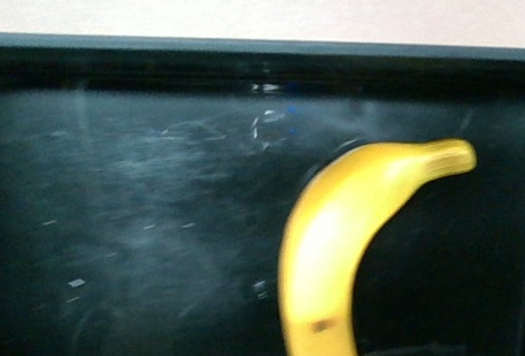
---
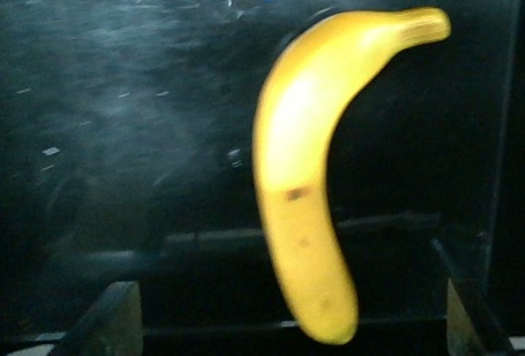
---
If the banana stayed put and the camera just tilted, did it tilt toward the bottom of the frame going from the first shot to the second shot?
yes
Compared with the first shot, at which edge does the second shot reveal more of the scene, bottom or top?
bottom
